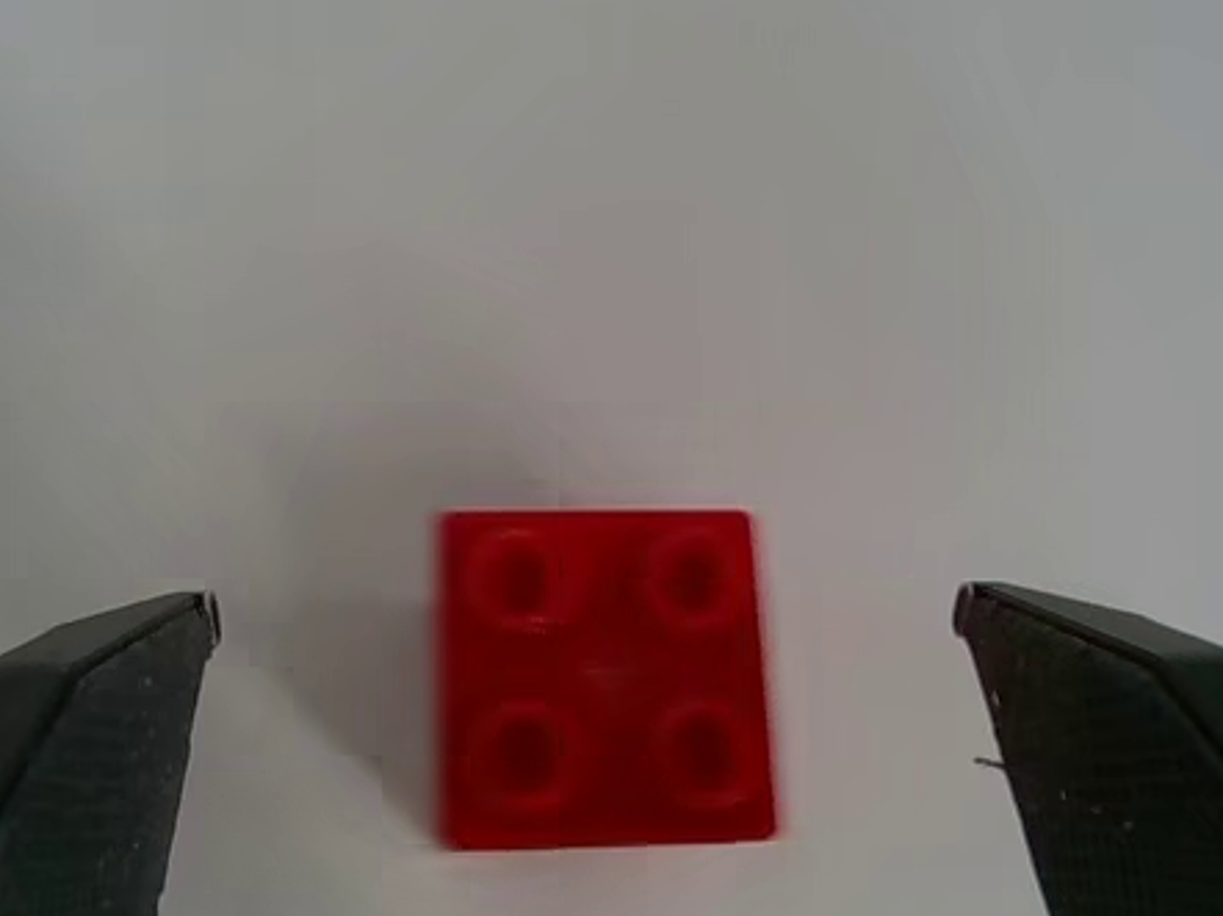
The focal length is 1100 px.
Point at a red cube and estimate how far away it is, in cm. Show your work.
Position in the image: (607, 679)
Endpoints: (605, 510), (605, 845)
Size in the image = 845 - 510 = 335 px
Actual size ≈ 3.2 cm
Depth = focal length × actual size / size in the image = 1100 × 3.2 / 335 = 10.5 cm
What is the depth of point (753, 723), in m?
0.103
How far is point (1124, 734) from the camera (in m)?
0.077
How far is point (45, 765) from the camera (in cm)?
6.8
